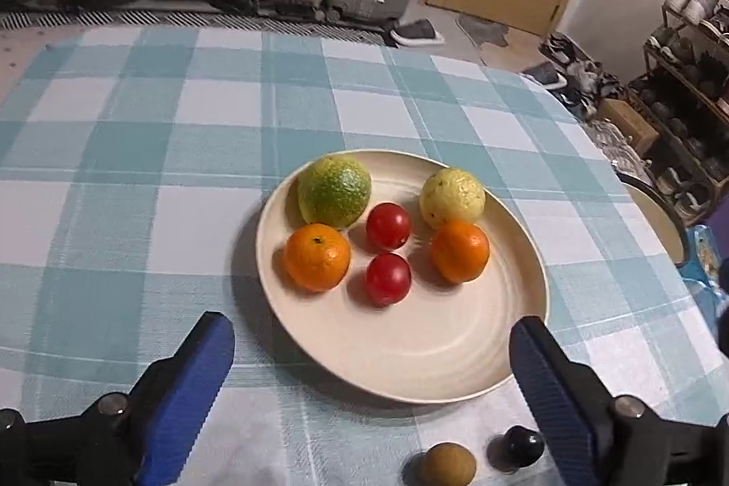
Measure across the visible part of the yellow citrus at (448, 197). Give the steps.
Real span ≈ 5.4 cm
Opposite edges: (418, 204), (485, 190)
Span in the image = sqrt((485 - 418)^2 + (204 - 190)^2) = 68 px
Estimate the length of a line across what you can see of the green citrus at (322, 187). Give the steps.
Real span ≈ 5.4 cm
Opposite edges: (296, 183), (370, 196)
Span in the image = sqrt((370 - 296)^2 + (196 - 183)^2) = 75 px
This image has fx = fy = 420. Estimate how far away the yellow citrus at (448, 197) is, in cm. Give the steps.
Depth = focal length * real span / span in the image = 420 * 5.4 / 68 = 33.4 cm
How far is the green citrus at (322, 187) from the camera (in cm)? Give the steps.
Depth = focal length * real span / span in the image = 420 * 5.4 / 75 = 30.2 cm
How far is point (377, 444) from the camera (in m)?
0.223
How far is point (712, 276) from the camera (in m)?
0.900
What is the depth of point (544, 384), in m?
0.087
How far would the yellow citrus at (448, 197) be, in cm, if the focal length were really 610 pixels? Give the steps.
Depth = focal length * real span / span in the image = 610 * 5.4 / 68 = 48.4 cm
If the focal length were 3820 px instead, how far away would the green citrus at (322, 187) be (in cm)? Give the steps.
Depth = focal length * real span / span in the image = 3820 * 5.4 / 75 = 275.0 cm
